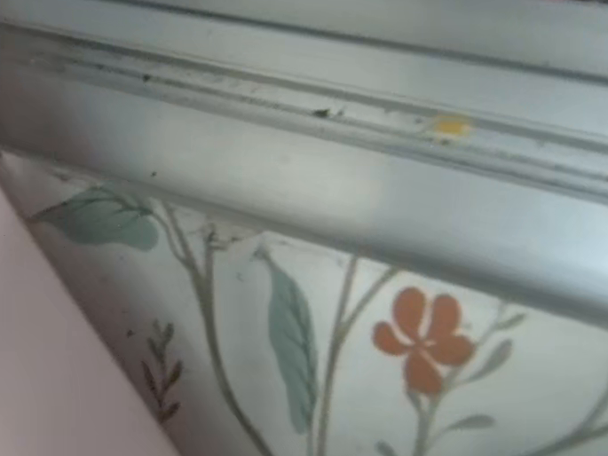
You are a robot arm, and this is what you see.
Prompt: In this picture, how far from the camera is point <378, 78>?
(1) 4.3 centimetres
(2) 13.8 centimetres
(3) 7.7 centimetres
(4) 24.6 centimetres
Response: (2)

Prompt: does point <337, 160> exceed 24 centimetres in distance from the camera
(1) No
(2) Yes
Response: (1)

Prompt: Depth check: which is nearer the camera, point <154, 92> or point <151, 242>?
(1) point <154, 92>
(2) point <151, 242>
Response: (2)

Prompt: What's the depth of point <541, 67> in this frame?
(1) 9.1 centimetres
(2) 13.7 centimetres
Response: (2)

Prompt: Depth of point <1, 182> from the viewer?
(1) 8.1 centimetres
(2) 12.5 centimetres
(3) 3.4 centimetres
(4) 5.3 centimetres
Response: (2)

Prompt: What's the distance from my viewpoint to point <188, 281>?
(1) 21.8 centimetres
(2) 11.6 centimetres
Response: (2)

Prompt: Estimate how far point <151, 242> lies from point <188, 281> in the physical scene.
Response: 1.1 centimetres

